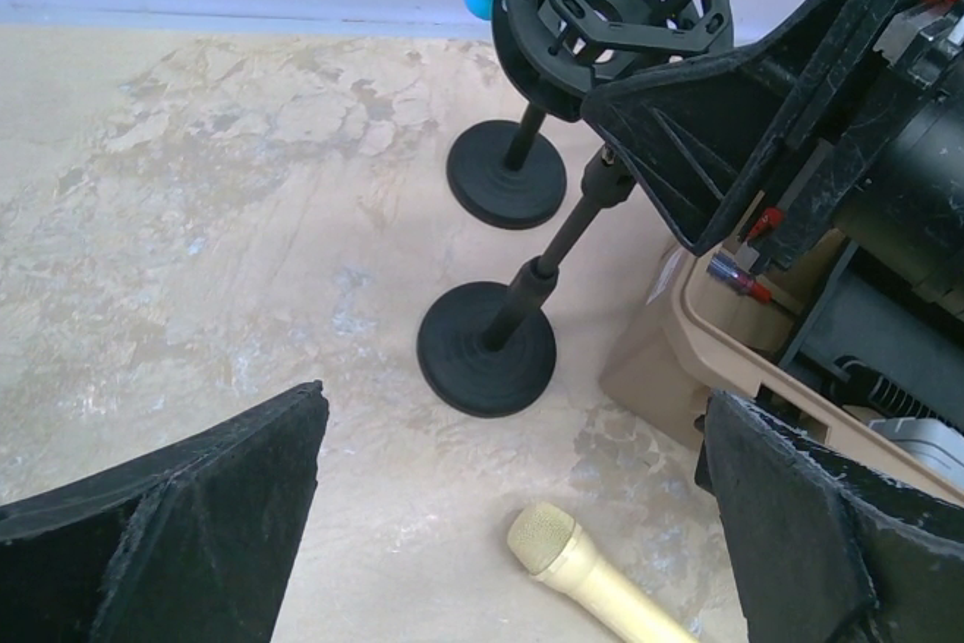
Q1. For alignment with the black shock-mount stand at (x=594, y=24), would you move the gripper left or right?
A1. right

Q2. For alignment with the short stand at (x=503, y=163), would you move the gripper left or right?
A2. left

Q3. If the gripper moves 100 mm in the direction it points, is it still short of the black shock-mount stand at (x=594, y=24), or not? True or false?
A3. true

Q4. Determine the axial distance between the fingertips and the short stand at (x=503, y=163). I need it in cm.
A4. 38.0 cm

